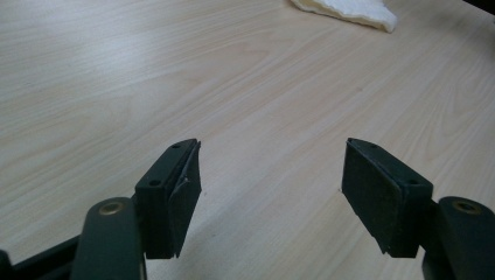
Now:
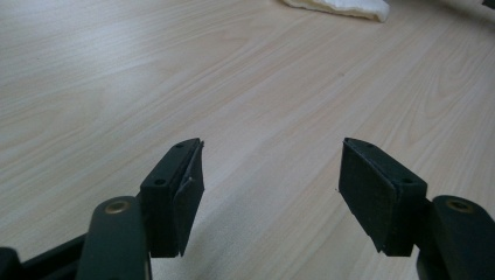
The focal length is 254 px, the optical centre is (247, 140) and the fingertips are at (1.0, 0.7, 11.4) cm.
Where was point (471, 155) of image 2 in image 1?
[489, 174]
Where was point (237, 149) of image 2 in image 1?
[261, 160]
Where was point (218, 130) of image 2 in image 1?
[243, 140]
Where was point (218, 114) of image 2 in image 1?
[242, 125]
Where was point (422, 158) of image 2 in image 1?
[440, 174]
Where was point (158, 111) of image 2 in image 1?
[184, 120]
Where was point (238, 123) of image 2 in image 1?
[261, 134]
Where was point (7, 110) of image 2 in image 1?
[42, 115]
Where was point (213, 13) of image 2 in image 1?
[234, 25]
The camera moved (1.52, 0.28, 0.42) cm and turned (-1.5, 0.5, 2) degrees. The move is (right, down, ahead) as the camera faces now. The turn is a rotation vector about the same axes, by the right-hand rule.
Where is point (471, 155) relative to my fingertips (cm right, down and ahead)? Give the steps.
Match in image 1: (489, 174)
Lens distortion: small
Corrected for the turn = (489, 174) rotated by (1.5, -0.5, -2) degrees = (485, 159)
Parallax in x = 485 - 471 = 14 px
Pixels from centre = 485 - 247 = 238 px
Depth = (focal length × move right - pixels from centre × move ahead) / parallax = (254 × 1.52 - 238 × 0.42) / 14 = (386.08 - 99.96) / 14 = 286.12 / 14 = 20.4 cm
Right of the camera = (x - centre x) × depth / focal length = (471 - 247) × 20.4 / 254 = 18.0 cm
Down from the camera = (y - centre y) × depth / focal length = (155 - 140) × 20.4 / 254 = 1.2 cm
From the fingertips = (right, down, depth) - fingertips = (18.0, 1.2, 20.4) - (1.0, 0.7, 11.4) = (17.0, 0.5, 9.0) cm
If I closed now, would that point be between the fingertips? no
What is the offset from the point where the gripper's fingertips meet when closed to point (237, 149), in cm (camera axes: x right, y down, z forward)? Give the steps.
Match in image 1: (261, 160)
Lens distortion: small
Corrected for the turn = (261, 160) rotated by (1.5, -0.5, -2) degrees = (259, 153)
Parallax in x = 259 - 237 = 22 px
Pixels from centre = 259 - 247 = 12 px
Depth = (focal length × move right - pixels from centre × move ahead) / parallax = (254 × 1.52 - 12 × 0.42) / 22 = (386.08 - 5.04) / 22 = 381.04 / 22 = 17.3 cm
Right of the camera = (x - centre x) × depth / focal length = (237 - 247) × 17.3 / 254 = -0.7 cm
Down from the camera = (y - centre y) × depth / focal length = (149 - 140) × 17.3 / 254 = 0.6 cm
From the fingertips = (right, down, depth) - fingertips = (-0.7, 0.6, 17.3) - (1.0, 0.7, 11.4) = (-1.7, -0.1, 5.9) cm
If I closed now, would that point be between the fingertips? no
